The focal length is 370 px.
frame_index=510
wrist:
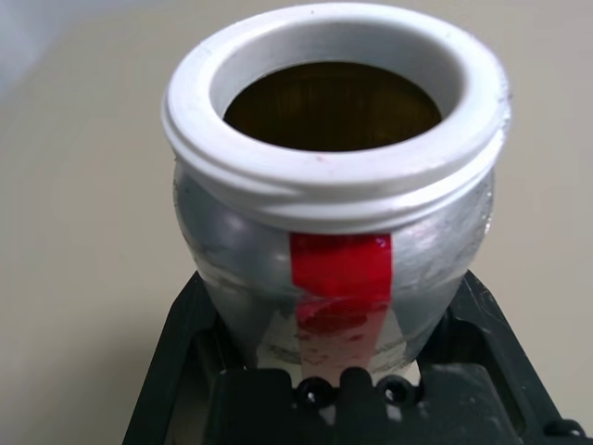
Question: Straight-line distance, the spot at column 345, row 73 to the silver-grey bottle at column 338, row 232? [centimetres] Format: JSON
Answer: {"answer_cm": 4.4}

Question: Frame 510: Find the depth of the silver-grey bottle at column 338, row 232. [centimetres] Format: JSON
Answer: {"answer_cm": 5.5}

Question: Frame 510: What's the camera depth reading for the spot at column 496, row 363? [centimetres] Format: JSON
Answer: {"answer_cm": 7.2}

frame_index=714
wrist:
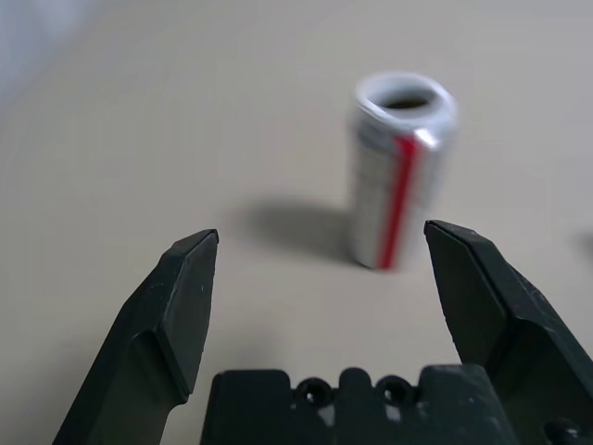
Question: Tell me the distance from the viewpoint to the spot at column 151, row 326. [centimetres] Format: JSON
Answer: {"answer_cm": 7.6}

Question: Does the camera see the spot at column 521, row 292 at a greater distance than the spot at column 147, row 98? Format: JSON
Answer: {"answer": false}

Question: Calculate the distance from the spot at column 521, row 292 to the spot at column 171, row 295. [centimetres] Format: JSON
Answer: {"answer_cm": 8.0}

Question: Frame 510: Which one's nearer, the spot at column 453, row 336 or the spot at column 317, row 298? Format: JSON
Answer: {"answer": "spot at column 317, row 298"}

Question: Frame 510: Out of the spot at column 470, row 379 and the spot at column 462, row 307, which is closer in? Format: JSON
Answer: {"answer": "spot at column 470, row 379"}

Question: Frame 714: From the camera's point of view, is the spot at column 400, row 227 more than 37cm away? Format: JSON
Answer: {"answer": false}

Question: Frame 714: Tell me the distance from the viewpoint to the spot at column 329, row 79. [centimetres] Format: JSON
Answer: {"answer_cm": 37.3}

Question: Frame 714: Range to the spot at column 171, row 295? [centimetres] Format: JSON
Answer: {"answer_cm": 8.4}

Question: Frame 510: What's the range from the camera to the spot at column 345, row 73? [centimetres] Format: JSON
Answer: {"answer_cm": 8.1}

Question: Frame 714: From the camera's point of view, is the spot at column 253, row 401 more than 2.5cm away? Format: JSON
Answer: {"answer": true}

